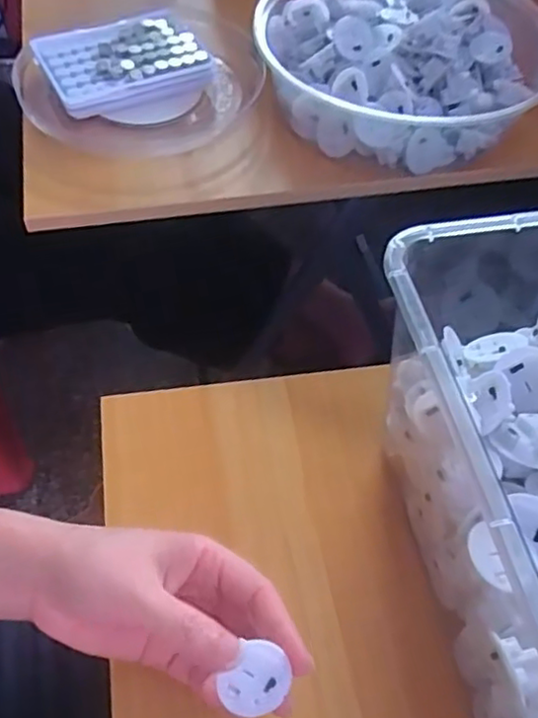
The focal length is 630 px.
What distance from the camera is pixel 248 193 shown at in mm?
504

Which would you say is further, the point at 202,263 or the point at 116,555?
the point at 202,263

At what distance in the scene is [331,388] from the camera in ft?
1.422

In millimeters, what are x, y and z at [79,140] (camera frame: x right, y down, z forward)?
(-152, -172, 525)

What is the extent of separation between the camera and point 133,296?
2.329 ft

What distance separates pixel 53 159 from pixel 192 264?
20.5cm

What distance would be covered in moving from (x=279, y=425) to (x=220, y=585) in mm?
146

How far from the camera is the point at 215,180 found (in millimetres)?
508

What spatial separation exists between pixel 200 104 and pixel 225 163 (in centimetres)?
7.7

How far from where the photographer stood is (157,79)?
55.0cm

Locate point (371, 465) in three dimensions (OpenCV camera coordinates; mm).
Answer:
(65, 69, 399)

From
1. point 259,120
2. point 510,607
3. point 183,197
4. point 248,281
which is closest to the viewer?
point 510,607

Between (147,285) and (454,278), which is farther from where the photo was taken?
(147,285)

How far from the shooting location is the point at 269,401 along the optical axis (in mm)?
425

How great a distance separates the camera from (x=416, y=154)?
52.9cm

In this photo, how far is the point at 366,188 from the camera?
0.516 meters

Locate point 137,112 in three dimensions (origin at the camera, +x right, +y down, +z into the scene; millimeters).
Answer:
(-110, -203, 551)

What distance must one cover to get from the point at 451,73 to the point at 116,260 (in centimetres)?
35.6

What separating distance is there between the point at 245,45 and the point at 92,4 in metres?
0.258

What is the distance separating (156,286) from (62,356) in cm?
44.3

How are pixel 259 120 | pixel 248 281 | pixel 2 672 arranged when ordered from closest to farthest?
pixel 2 672 → pixel 259 120 → pixel 248 281

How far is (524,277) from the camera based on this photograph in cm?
37.9

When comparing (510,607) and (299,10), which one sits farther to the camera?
(299,10)
